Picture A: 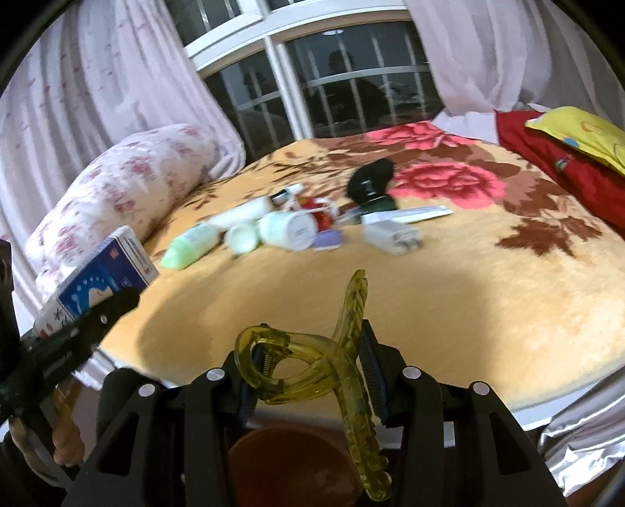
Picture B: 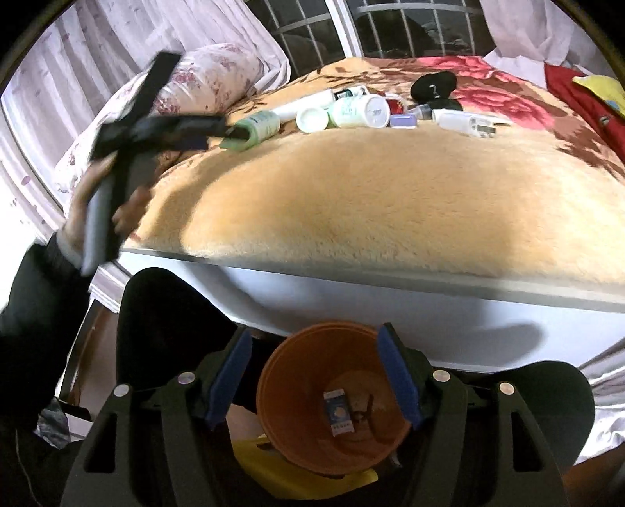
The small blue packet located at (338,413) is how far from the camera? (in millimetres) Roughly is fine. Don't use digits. four hundred eighty millimetres
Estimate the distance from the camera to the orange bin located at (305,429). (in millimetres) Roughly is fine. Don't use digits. four hundred twenty-five millimetres
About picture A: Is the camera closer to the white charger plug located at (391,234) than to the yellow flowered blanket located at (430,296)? no
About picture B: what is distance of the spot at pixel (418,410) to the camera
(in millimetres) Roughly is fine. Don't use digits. sixty-three millimetres
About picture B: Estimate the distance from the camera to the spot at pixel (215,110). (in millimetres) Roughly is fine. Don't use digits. four hundred ninety-four millimetres
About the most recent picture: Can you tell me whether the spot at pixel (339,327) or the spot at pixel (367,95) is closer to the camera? the spot at pixel (367,95)
